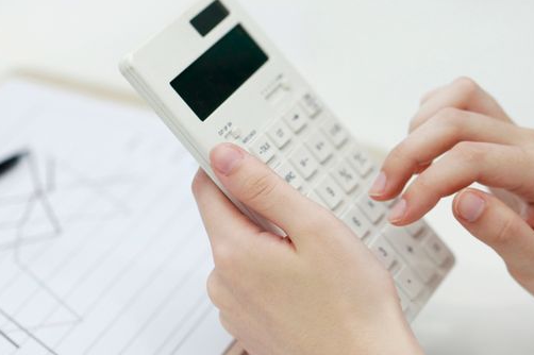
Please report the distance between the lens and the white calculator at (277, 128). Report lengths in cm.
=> 75.4 cm
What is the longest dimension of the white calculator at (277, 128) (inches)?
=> 7.5 in
